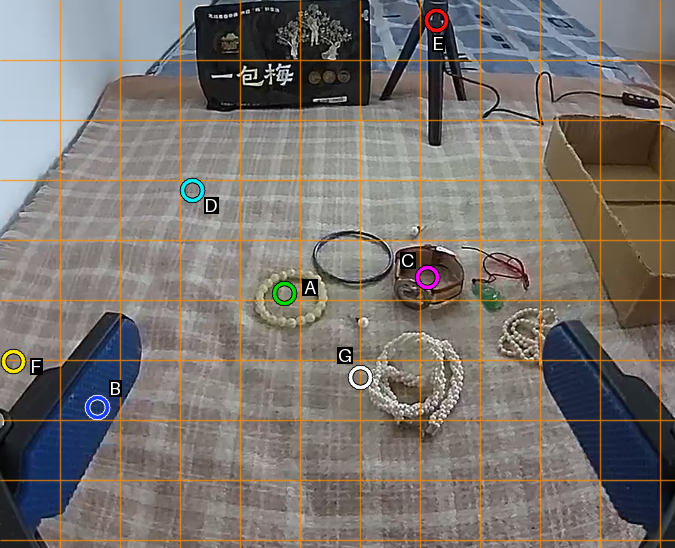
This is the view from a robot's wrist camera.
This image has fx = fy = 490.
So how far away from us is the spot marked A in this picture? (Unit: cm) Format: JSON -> {"answer_cm": 40.0}
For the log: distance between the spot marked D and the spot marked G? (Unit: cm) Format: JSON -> {"answer_cm": 27.7}
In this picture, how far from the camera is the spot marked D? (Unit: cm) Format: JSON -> {"answer_cm": 49.5}
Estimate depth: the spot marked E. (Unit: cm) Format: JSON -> {"answer_cm": 52.4}
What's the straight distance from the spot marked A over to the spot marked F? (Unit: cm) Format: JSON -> {"answer_cm": 24.0}
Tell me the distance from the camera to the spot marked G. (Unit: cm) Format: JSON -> {"answer_cm": 34.6}
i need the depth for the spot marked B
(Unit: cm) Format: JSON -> {"answer_cm": 8.9}
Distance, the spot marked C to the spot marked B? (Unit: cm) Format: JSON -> {"answer_cm": 34.5}
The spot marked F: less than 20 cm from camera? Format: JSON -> {"answer": false}
